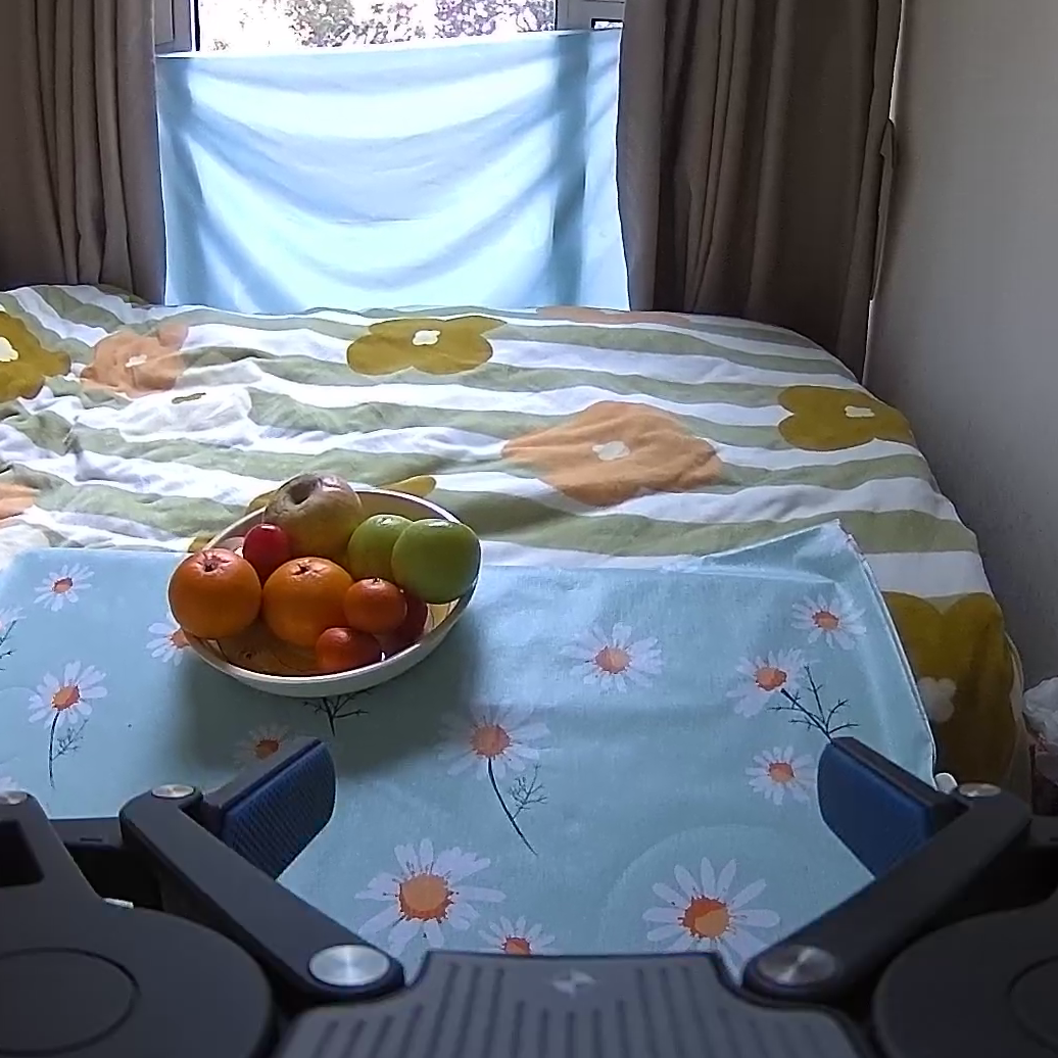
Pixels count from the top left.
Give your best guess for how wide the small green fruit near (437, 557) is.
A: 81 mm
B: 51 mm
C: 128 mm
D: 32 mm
B
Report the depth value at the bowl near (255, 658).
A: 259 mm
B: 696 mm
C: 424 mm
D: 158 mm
C
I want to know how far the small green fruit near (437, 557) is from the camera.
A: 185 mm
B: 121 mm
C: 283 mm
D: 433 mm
D
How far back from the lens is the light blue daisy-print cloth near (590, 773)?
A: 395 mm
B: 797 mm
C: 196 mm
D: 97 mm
A
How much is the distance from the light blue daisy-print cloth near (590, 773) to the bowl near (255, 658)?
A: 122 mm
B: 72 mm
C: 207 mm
C
